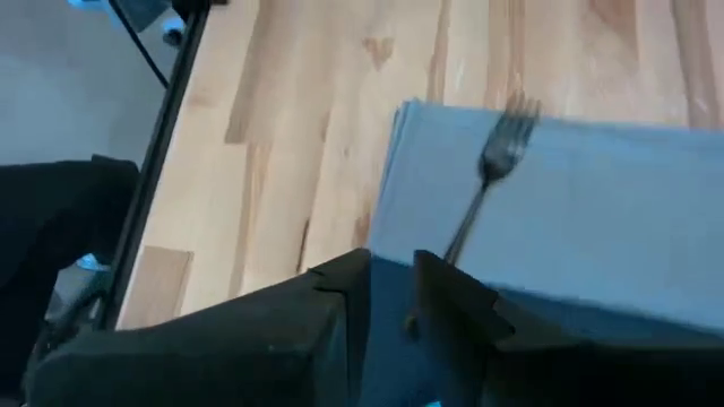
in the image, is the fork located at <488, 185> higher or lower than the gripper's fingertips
Higher.
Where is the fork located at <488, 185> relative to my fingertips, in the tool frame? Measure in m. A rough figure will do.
Right 0.08 m, then down 0.02 m, then forward 0.14 m.
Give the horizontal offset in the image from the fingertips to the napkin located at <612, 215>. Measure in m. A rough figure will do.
Right 0.15 m.
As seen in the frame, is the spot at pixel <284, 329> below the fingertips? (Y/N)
Y.
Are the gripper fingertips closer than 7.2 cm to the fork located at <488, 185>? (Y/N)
N.
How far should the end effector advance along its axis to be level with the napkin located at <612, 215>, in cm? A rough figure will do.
12 cm.
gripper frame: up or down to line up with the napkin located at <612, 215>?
Down.
